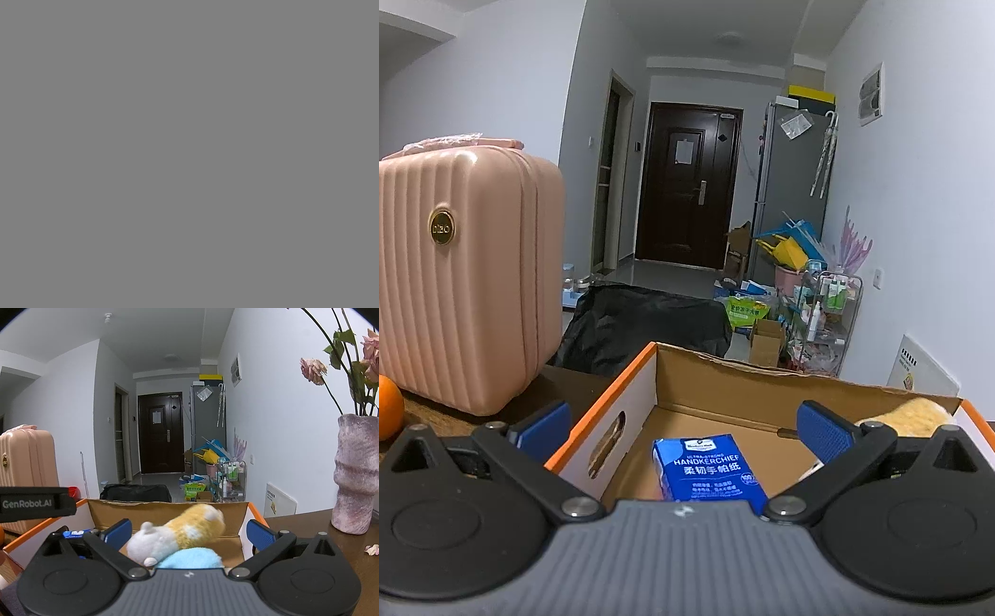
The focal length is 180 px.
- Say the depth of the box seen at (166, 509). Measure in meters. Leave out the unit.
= 0.31
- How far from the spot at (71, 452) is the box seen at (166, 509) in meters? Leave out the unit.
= 2.77
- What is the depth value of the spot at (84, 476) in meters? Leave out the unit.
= 2.42
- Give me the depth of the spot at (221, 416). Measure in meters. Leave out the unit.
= 2.70
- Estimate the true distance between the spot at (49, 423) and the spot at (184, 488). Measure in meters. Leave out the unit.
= 2.62
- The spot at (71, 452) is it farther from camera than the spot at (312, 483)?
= Yes.
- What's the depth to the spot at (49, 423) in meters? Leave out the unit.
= 2.19
